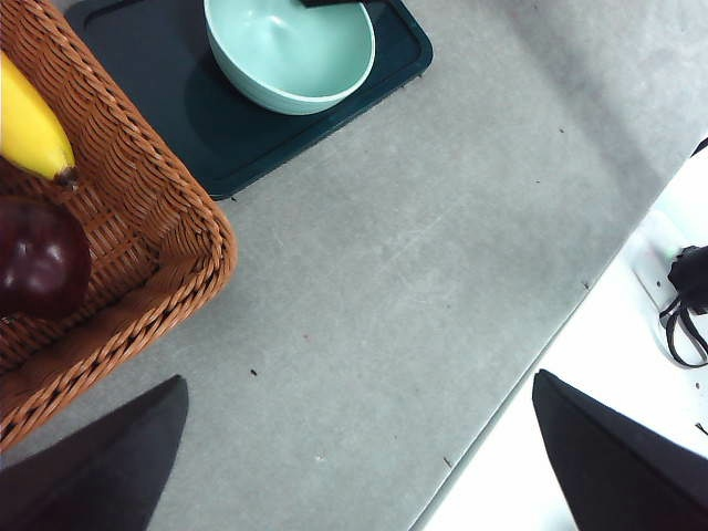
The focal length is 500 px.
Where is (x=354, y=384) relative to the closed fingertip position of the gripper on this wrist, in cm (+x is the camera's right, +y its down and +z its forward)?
(-0.7, 5.6, 23.8)

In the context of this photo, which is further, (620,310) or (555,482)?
(620,310)

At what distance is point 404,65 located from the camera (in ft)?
1.48

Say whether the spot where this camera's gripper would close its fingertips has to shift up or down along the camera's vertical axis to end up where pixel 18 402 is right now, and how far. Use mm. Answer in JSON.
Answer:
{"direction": "down", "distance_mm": 34}

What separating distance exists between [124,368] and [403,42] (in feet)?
1.16

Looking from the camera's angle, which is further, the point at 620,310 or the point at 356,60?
the point at 620,310

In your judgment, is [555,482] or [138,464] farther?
[555,482]

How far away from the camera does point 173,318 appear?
10.44 inches

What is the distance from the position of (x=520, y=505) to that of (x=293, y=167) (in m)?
0.31

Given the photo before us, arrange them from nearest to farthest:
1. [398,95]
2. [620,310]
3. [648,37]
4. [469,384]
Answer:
1. [469,384]
2. [398,95]
3. [620,310]
4. [648,37]

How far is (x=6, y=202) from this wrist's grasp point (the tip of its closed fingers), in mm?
223

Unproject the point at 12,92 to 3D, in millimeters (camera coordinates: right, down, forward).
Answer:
(-189, -94, 272)

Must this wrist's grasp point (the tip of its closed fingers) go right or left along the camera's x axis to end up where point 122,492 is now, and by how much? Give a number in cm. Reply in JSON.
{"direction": "left", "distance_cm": 4.6}

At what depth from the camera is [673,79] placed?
2.048 feet

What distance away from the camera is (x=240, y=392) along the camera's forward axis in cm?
32.9

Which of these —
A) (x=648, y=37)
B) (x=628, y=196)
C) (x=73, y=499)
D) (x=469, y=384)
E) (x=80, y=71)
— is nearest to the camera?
(x=73, y=499)

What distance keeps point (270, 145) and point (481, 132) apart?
0.21m

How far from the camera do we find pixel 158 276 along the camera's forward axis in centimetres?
30.8

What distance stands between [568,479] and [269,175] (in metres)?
0.31

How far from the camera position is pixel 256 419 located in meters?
0.33

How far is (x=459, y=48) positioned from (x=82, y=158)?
35.2cm

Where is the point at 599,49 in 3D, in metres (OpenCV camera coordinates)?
(0.270, -0.248, 0.577)

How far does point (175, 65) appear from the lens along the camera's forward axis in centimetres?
36.5

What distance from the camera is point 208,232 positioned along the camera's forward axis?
11.22 inches

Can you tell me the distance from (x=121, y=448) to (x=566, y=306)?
1.424ft

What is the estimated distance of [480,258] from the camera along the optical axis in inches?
17.13

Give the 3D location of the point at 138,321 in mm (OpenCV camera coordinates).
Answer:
(-114, 28, 257)
